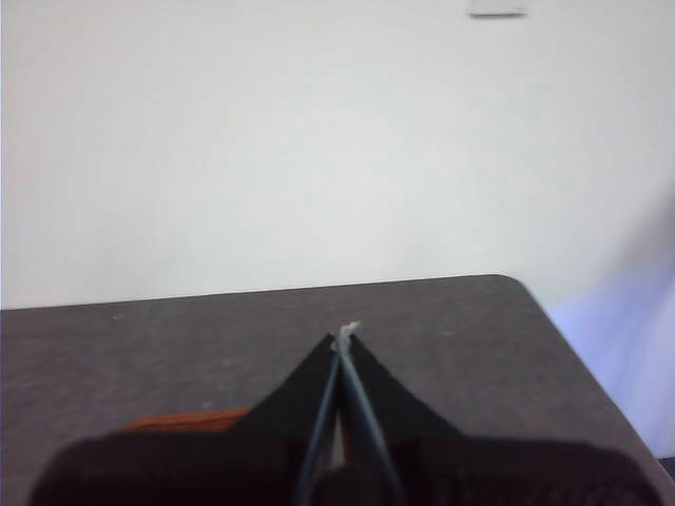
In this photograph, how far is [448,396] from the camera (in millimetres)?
676

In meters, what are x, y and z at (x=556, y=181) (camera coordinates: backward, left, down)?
(-0.861, -0.379, -0.126)

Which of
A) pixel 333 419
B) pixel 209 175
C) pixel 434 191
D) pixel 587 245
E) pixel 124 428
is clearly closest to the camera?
pixel 333 419

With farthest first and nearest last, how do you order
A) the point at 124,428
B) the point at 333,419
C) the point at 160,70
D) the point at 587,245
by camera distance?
1. the point at 587,245
2. the point at 160,70
3. the point at 124,428
4. the point at 333,419

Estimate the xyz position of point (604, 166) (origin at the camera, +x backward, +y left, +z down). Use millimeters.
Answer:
(-854, -463, -153)

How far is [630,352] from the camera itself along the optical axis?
3.561 ft

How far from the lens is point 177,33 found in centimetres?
69.6

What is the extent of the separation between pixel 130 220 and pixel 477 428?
25.13 inches

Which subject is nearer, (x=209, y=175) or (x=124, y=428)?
(x=124, y=428)

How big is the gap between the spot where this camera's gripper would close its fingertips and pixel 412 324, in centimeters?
70.7

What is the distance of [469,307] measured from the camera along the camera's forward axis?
0.868 m

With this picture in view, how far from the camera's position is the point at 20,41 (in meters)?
0.679

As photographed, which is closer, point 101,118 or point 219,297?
point 101,118

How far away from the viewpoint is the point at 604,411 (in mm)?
655

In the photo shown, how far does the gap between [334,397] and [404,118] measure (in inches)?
28.62

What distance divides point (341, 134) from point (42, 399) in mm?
592

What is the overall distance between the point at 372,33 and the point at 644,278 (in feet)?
2.446

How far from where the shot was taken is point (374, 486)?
0.084m

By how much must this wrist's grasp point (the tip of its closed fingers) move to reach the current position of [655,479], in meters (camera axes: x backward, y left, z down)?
(-0.425, -0.365, 0.243)

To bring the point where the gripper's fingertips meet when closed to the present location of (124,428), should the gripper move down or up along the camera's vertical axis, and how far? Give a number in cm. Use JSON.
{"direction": "down", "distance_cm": 19.9}

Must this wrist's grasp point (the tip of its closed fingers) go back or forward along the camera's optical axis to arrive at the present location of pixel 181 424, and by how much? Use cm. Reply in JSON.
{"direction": "forward", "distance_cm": 42.5}

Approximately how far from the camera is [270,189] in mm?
814

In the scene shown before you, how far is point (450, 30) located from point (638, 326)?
0.767 m

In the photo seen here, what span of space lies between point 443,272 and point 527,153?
26.7cm

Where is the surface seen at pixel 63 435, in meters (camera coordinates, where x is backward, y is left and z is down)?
(-0.616, 0.364, 0.239)

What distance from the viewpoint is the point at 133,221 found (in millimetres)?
815

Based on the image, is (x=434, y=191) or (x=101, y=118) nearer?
(x=101, y=118)
